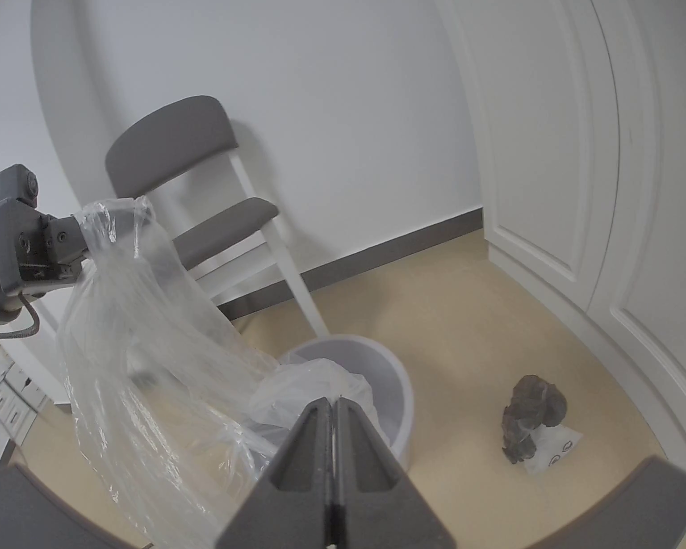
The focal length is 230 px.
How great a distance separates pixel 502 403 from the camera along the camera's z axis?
0.365 metres

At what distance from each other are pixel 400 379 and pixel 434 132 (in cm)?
79.5

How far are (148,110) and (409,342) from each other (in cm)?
109.8

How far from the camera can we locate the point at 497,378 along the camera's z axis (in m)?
0.412

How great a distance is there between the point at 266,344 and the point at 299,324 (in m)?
0.132

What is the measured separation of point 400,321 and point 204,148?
73.5 cm

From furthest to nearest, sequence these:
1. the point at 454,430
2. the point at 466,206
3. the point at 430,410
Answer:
the point at 466,206 > the point at 430,410 > the point at 454,430

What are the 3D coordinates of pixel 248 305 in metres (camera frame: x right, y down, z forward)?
(-0.394, 0.130, 0.921)

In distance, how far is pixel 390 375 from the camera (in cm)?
28.5

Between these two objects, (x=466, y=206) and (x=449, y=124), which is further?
(x=466, y=206)

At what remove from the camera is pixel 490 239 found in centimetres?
65.5

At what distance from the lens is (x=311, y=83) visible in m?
0.585

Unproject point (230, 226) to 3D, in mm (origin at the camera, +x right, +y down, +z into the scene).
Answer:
(-173, -76, 330)

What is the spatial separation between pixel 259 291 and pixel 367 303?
44.2 cm

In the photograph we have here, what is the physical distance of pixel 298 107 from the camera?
618 millimetres

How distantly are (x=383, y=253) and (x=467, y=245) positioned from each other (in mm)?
332

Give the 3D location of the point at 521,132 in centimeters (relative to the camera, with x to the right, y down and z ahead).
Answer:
(37.2, -29.6, 36.6)

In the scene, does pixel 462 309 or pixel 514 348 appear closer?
pixel 514 348

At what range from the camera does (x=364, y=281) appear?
2.851 feet

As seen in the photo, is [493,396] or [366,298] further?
[366,298]

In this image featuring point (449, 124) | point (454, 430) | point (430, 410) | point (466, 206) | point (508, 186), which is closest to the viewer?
point (454, 430)

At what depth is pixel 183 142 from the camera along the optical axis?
497 mm

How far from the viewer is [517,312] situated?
1.712 feet
